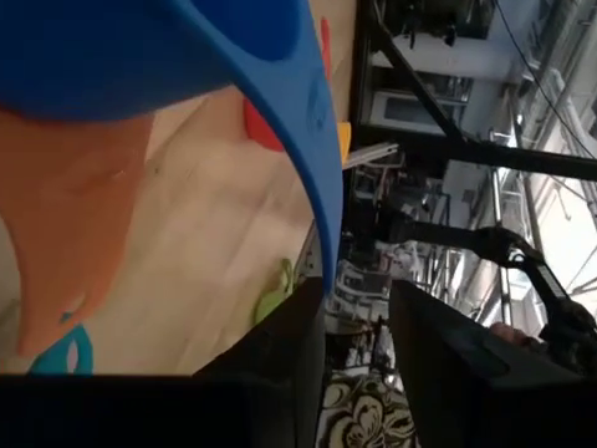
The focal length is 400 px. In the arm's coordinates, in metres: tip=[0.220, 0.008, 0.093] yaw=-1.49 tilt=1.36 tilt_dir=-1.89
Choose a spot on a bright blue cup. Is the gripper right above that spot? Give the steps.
Bright blue cup: pixel (66, 60)
Spot straight below the gripper: (9, 232)
Gap right in the image ≈ -0.004 m
Gap up in the image ≈ 0.061 m
Image right, in the arm's axes = (cos(yaw), sin(yaw)) = (cos(-1.49), sin(-1.49)) = (0.081, -0.997)
Image up, in the arm's axes = (-sin(yaw), cos(yaw)) = (0.997, 0.081)
Move = gap right × image right + gap up × image up = -0.004 × (0.081, -0.997) + 0.061 × (0.997, 0.081) = (0.060, 0.009) m
New position = tip + move = (0.220, 0.008) + (0.060, 0.009) = (0.280, 0.017) m
Distance to move = √(0.060² + 0.009²) = 0.061 m
Lined up (within 0.02 m)? 0.061 ≥ 0.02, so no
